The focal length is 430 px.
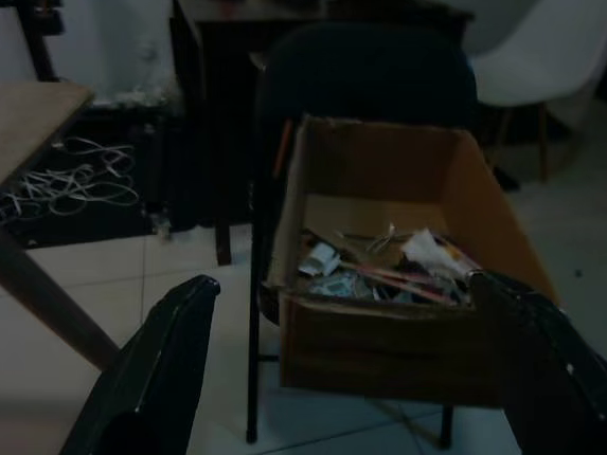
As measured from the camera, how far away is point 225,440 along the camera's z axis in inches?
33.76

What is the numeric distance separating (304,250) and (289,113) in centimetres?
24.5

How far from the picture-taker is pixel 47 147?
0.398 metres

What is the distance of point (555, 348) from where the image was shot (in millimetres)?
77

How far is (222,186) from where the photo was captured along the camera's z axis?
105.8 cm

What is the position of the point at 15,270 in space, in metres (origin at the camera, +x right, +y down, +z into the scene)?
(-0.322, 0.048, 0.485)

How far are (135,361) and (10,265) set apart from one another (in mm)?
498

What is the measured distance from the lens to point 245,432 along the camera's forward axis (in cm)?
87.1

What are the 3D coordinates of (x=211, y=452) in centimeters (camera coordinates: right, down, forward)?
(-17.5, 43.0, 83.7)

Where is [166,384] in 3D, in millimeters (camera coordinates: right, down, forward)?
(-24, 28, 77)

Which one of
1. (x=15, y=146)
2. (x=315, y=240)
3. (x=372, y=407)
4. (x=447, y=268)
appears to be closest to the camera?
(x=15, y=146)

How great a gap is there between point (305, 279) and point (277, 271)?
0.225 m

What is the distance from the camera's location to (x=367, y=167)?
81.6cm

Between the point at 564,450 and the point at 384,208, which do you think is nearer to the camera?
the point at 564,450

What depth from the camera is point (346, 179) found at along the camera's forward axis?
2.743 feet

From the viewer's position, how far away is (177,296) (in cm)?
9.4

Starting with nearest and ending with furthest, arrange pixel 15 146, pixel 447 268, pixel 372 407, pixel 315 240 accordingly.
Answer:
pixel 15 146, pixel 447 268, pixel 315 240, pixel 372 407

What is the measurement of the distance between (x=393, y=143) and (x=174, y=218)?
80.1 cm

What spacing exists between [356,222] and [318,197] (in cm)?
10.6

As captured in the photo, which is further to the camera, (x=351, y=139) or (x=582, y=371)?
(x=351, y=139)

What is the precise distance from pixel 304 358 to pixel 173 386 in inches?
16.59

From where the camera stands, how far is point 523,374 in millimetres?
85

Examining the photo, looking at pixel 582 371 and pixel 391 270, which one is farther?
pixel 391 270
